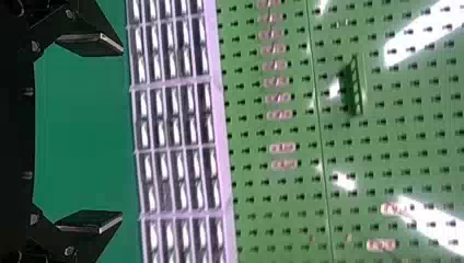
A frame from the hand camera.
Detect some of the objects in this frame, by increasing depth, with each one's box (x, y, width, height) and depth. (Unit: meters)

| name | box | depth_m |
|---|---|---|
| green perforated board | [217, 0, 247, 263] | 0.688 |
| silver metal part | [265, 92, 26, 13] | 0.714 |
| silver metal part | [267, 110, 26, 11] | 0.714 |
| silver metal part | [263, 77, 27, 11] | 0.715 |
| silver metal part | [263, 60, 25, 11] | 0.720 |
| silver metal part | [262, 43, 25, 12] | 0.721 |
| silver metal part | [258, 30, 27, 11] | 0.726 |
| silver metal part | [258, 13, 25, 11] | 0.726 |

